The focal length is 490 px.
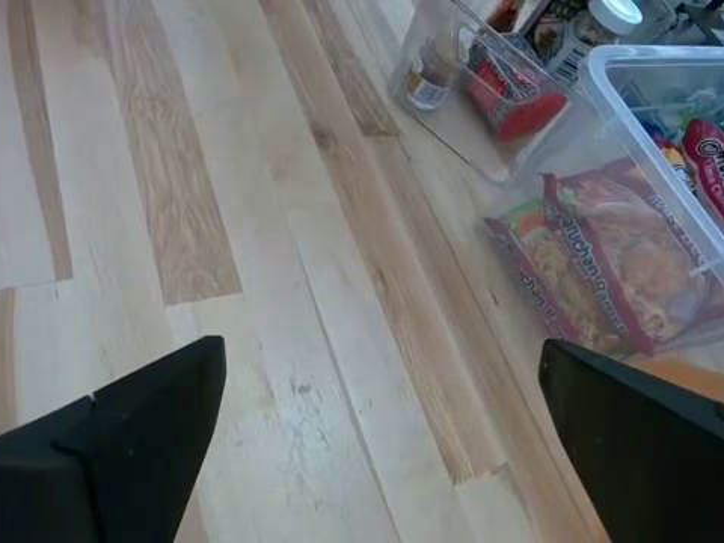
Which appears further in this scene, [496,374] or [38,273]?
[496,374]

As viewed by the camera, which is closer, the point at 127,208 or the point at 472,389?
the point at 127,208

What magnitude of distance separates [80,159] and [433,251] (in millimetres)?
249

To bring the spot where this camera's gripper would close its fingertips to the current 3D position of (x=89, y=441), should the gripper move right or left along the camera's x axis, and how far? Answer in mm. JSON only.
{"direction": "left", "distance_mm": 40}

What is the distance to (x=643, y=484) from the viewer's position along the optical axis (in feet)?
0.257

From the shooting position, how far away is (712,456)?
0.066m

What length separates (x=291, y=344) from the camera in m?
0.296

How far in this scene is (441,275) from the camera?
1.198ft

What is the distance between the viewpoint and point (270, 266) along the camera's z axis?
0.316 m

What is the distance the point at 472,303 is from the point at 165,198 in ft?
0.742

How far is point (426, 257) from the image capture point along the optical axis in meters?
0.367

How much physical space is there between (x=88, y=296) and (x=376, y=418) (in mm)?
180

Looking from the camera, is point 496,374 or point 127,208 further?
point 496,374

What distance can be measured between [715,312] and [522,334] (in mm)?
130

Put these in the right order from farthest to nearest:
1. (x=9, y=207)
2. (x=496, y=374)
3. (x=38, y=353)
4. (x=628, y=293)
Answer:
1. (x=496, y=374)
2. (x=628, y=293)
3. (x=9, y=207)
4. (x=38, y=353)

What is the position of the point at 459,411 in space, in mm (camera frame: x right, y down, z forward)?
(62, 90, 318)

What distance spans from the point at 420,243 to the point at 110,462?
0.322 meters

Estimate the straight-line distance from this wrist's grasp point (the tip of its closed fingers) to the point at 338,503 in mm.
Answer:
188

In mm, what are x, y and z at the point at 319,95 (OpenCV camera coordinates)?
(-36, -146, 407)

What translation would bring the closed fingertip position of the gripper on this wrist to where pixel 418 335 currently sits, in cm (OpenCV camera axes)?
(3.2, 2.4, 22.4)

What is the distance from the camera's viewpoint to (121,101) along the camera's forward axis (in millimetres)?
331

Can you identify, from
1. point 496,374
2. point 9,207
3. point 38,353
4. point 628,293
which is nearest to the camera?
point 38,353

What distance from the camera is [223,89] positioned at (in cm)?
37.2

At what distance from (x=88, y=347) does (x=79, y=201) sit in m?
0.094

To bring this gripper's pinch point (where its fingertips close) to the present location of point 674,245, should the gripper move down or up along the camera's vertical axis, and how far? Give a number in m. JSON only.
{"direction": "up", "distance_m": 0.033}

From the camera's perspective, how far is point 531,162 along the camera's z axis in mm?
352

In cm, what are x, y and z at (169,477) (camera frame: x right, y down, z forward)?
(-3.2, 3.4, 7.9)
